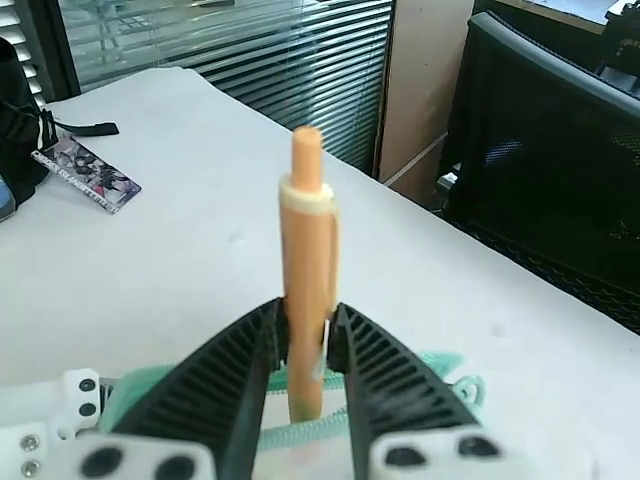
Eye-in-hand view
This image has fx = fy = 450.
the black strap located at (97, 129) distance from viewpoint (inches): 22
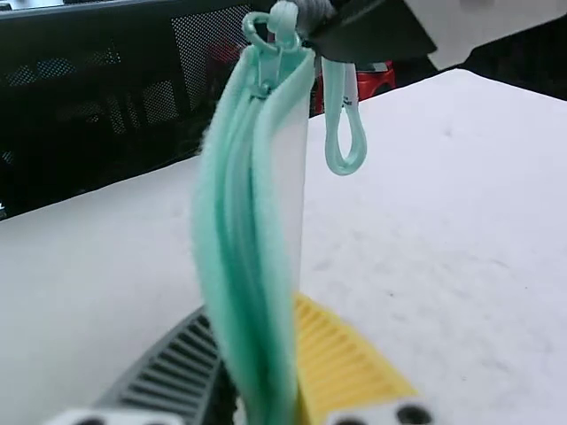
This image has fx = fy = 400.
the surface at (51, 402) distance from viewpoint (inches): 11
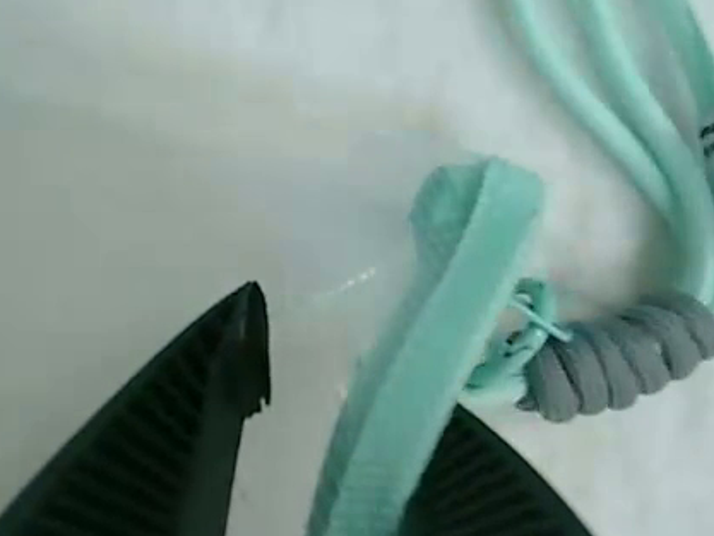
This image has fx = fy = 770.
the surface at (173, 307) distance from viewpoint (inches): 7
